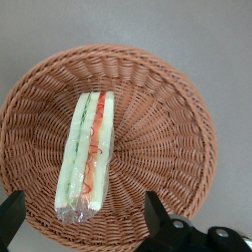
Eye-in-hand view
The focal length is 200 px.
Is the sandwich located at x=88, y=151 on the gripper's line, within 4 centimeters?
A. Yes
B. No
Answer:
A
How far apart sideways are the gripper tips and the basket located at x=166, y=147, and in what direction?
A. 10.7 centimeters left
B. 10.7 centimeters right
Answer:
B
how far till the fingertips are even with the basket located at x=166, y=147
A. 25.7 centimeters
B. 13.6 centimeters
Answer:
B
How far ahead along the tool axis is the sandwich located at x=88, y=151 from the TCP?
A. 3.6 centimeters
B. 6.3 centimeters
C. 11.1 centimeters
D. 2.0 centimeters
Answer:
B
